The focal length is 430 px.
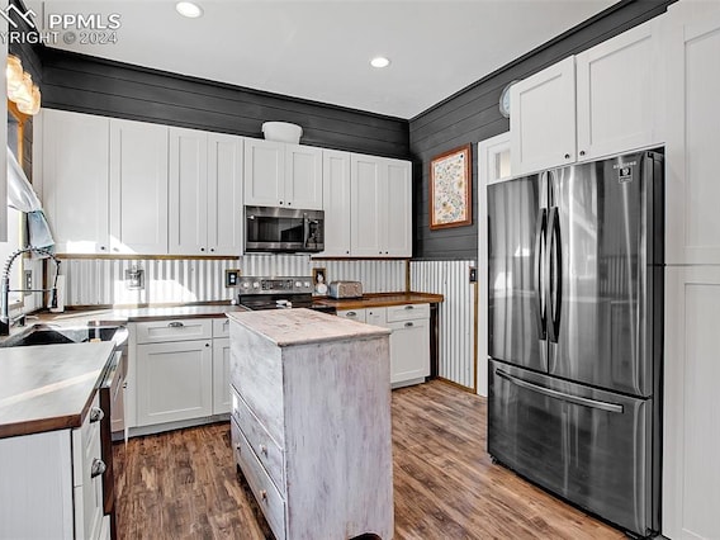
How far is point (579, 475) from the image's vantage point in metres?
2.11

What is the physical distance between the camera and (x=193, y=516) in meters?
2.15

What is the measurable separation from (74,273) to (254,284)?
1.38 m

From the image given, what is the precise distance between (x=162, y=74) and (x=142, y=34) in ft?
2.06

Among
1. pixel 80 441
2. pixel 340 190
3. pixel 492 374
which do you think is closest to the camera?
pixel 80 441

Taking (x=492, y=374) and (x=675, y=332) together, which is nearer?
(x=675, y=332)

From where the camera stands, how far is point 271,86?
4.02m

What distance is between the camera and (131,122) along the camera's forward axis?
11.0 ft

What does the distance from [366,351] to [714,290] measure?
1452 mm

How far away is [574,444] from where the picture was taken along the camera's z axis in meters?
2.13

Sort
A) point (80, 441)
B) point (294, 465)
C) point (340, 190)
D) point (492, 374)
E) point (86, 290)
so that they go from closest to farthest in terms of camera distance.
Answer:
point (80, 441)
point (294, 465)
point (492, 374)
point (86, 290)
point (340, 190)

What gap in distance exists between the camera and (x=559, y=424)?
7.20 ft

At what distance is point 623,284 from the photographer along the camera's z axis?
6.26ft

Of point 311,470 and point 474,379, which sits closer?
point 311,470

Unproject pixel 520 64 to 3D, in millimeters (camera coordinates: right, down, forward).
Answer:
(1304, -1673, 3494)

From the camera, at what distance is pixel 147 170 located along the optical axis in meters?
3.40

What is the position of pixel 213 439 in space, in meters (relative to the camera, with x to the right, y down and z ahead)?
(-1.04, 1.21, 3.10)

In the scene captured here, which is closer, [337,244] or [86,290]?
[86,290]

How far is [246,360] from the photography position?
2.19 meters

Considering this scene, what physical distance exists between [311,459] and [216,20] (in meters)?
2.80

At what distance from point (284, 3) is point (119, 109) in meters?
1.76

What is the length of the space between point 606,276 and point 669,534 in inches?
45.7

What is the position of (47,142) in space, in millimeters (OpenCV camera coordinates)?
(-2191, -894, 3082)
